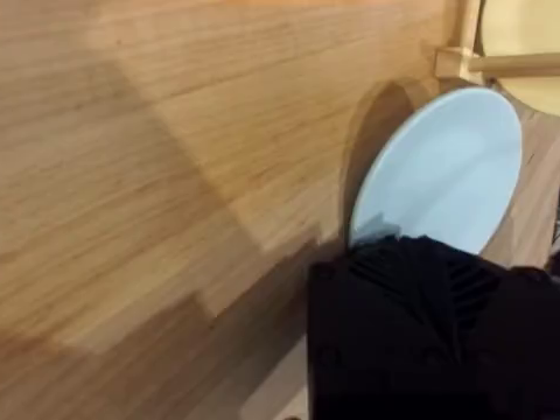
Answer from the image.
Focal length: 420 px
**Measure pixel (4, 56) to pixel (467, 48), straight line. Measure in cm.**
I'd say 23.4 centimetres.

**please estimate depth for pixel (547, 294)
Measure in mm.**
I'd estimate 148 millimetres.

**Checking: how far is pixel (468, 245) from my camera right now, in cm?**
About 21.4 centimetres from the camera.

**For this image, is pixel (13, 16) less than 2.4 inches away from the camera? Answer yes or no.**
no

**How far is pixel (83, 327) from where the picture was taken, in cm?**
The camera is 10.1 centimetres from pixel (83, 327).

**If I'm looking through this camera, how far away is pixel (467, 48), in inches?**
Around 9.5 inches.

